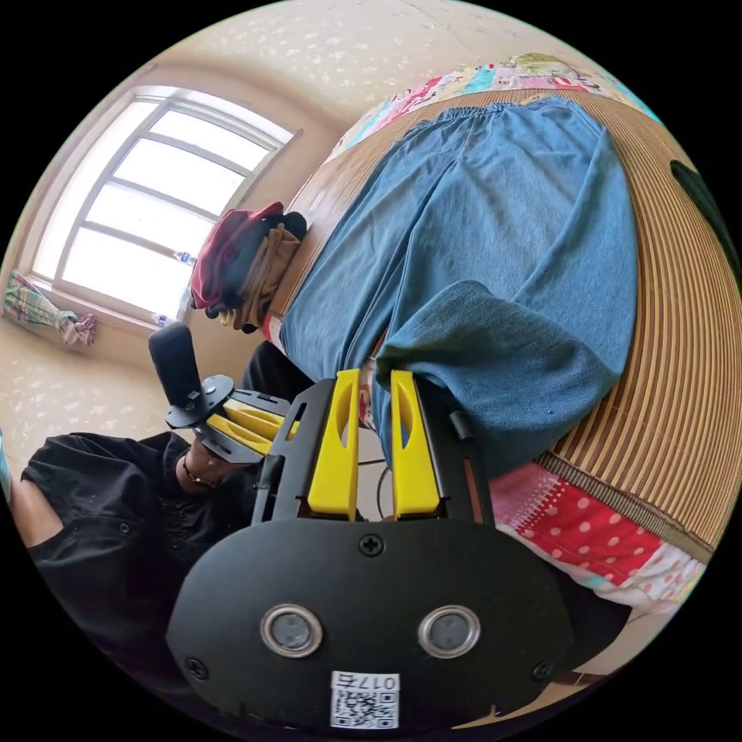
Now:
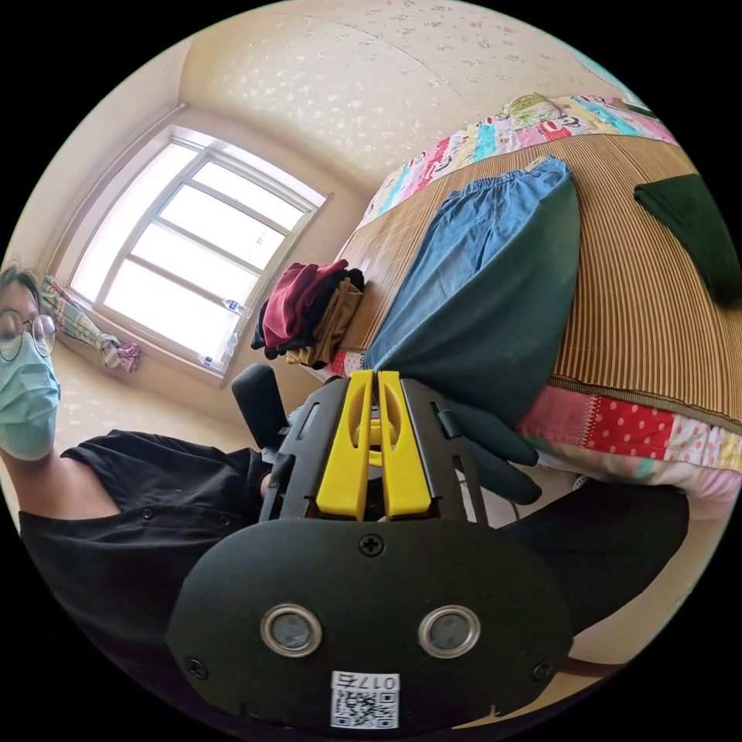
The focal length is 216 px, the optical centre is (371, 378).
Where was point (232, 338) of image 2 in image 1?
[186, 292]
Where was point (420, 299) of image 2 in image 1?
[343, 252]
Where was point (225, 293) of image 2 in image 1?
[178, 245]
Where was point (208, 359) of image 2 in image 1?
[162, 318]
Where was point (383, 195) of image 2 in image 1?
[356, 130]
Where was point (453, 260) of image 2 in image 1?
[395, 198]
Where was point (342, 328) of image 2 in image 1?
[272, 285]
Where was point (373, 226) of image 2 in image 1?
[335, 162]
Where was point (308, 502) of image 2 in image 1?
on the gripper
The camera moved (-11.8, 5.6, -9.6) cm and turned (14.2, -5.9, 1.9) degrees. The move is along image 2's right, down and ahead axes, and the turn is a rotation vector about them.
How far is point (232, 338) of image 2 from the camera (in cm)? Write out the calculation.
Match in image 1: (186, 292)
Lens distortion: too large to triangulate
Depth by eye ~ 142.6 cm
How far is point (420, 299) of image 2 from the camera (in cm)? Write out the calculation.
Match in image 1: (343, 252)
Lens distortion: too large to triangulate
Depth by eye ~ 43.5 cm
